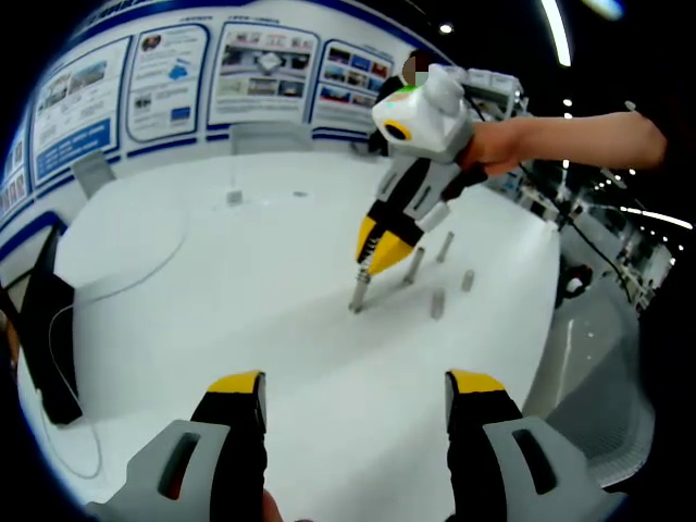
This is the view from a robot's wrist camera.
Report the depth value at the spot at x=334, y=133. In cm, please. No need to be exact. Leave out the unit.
225
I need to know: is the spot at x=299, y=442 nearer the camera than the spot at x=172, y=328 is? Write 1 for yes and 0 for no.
1
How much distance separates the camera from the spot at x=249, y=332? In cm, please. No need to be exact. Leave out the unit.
22
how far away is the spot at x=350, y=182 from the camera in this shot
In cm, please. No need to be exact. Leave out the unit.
71
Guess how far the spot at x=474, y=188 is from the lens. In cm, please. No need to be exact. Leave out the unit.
126
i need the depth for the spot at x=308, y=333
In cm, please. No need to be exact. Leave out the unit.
23
